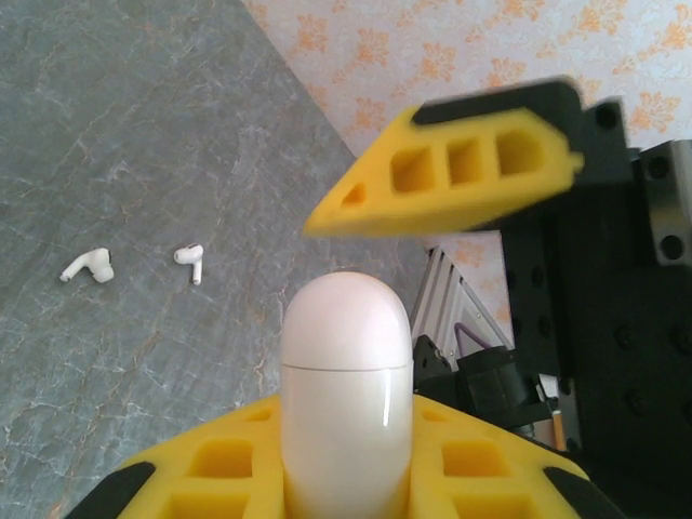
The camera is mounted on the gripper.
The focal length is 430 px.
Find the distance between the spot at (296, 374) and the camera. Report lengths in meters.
0.061 metres, roughly.
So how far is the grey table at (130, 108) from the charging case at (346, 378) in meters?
The distance is about 0.382 metres.
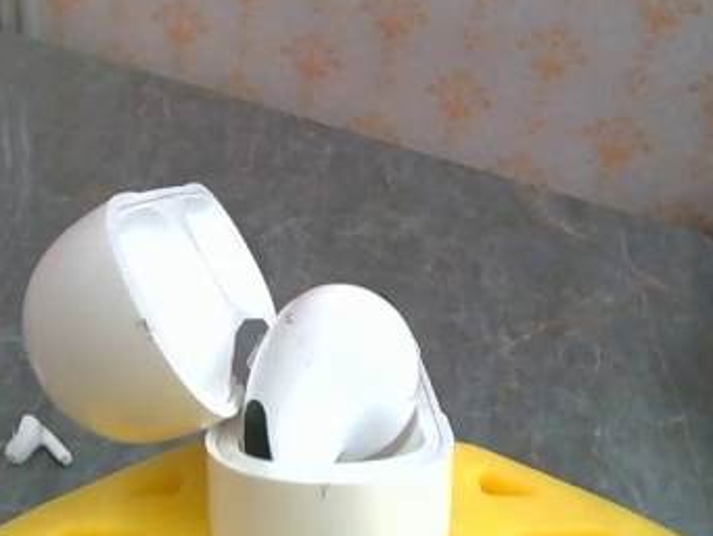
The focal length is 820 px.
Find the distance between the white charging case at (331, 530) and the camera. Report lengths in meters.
0.063 metres, roughly.
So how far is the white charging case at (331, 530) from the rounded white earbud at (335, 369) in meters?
The distance is about 0.013 metres.
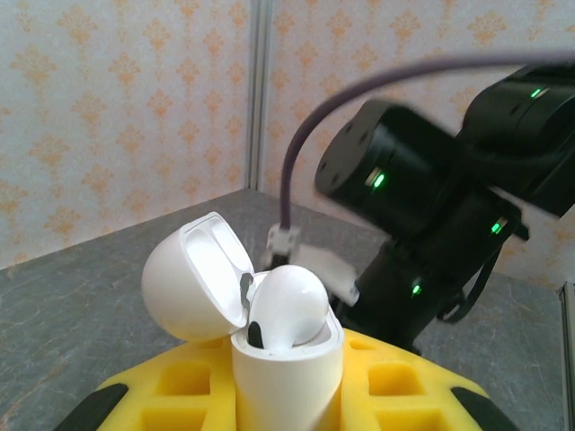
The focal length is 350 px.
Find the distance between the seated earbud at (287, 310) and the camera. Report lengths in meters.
0.064 metres, roughly.
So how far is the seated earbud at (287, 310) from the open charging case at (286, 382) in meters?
The distance is about 0.012 metres.
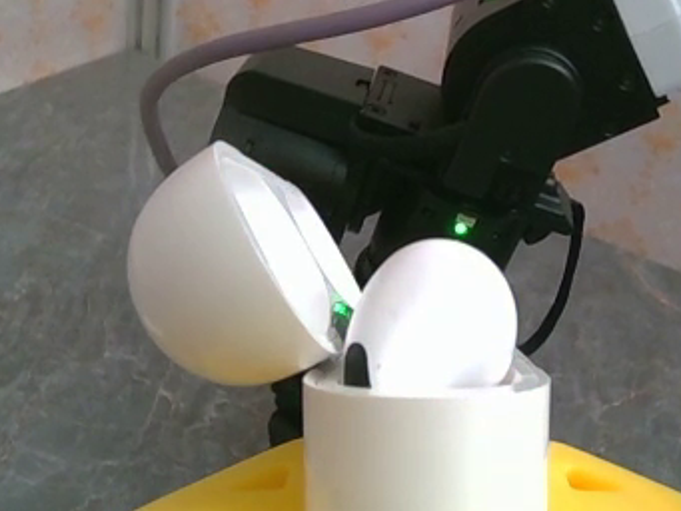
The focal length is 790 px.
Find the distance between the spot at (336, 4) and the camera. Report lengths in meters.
0.765 metres, roughly.
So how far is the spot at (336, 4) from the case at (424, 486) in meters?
The distance is about 0.754 metres.
